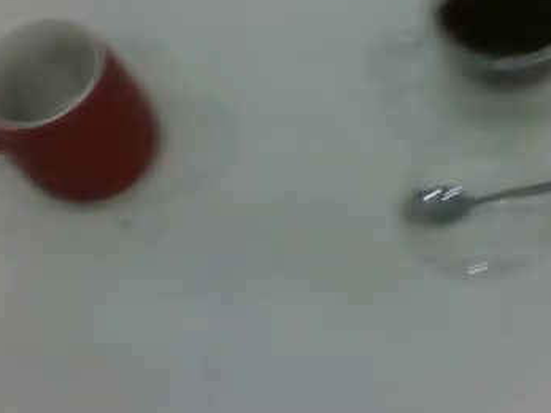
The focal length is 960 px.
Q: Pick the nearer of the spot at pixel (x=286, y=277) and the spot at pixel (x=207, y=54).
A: the spot at pixel (x=286, y=277)
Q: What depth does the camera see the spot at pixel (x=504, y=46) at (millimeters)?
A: approximately 522 mm
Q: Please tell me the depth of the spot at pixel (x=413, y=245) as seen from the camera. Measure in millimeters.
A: approximately 541 mm
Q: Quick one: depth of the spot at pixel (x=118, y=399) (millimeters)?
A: approximately 532 mm
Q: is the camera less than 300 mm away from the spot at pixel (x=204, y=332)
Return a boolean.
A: false
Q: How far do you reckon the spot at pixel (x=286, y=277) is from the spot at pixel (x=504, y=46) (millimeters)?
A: approximately 172 mm
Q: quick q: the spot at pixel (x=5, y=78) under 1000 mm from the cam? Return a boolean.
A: true
